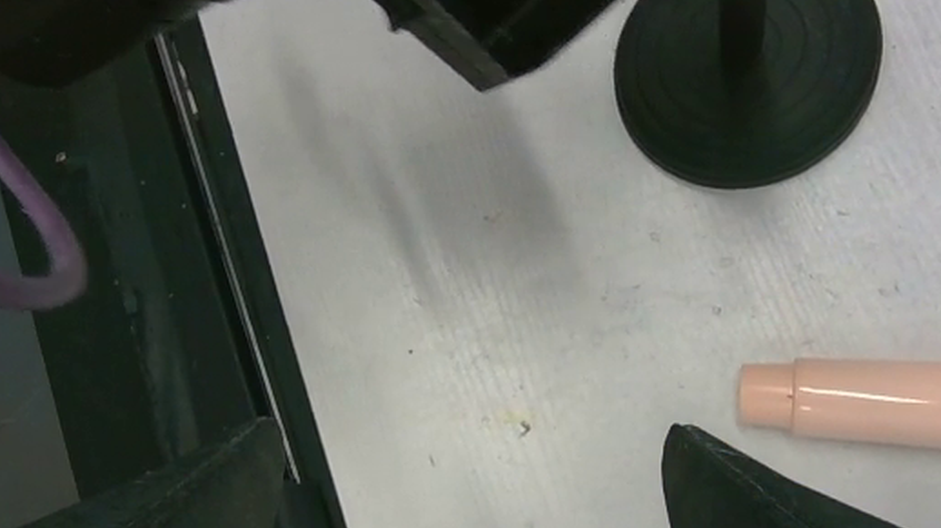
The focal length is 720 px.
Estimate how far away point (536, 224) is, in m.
0.34
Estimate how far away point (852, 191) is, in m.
0.30
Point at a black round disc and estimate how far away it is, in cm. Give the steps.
Pixel: (720, 131)
Opposite edges: (617, 83), (881, 43)
Span in the image = √((881 − 617)² + (83 − 43)²) = 267 px
True span ≈ 10.7 cm
Distance from the camera = focal length × true span / span in the image = 720 × 10.7 / 267 = 28.9 cm
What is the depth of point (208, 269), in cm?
40.0
